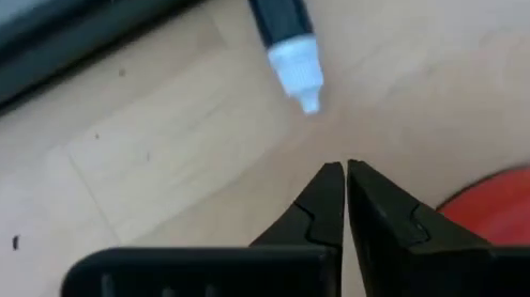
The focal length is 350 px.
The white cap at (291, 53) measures 1.5 cm across.
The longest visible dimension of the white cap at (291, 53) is 2.8 cm.
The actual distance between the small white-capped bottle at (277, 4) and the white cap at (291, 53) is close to 1.8 cm.
